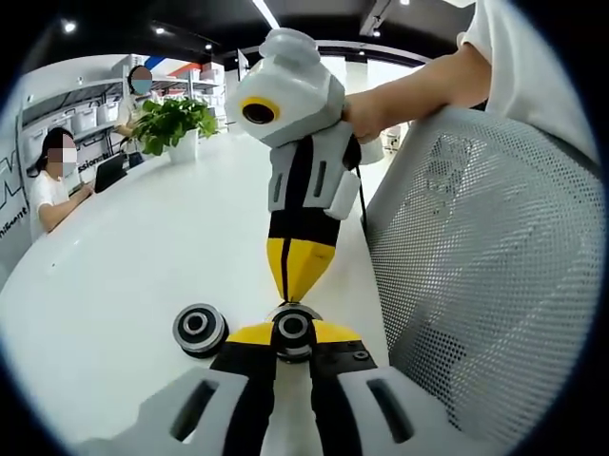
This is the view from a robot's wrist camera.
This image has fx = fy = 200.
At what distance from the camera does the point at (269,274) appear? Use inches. Roughly 7.5 in.
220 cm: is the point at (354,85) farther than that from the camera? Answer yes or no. Yes
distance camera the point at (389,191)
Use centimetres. Its depth is about 24.1 cm.
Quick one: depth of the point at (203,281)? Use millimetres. The depth is 181 mm.
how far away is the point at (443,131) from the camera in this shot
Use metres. Its depth is about 0.166 m.
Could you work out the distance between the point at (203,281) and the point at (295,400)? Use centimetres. My estimate is 14.1 cm.
